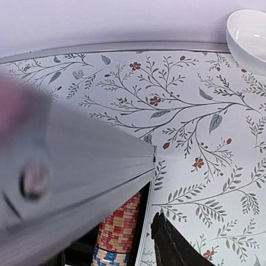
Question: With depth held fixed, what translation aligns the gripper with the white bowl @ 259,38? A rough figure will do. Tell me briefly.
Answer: The move is 25 cm to the right and 11 cm up.

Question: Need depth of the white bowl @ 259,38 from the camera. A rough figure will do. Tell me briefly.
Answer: Maybe 24 cm.

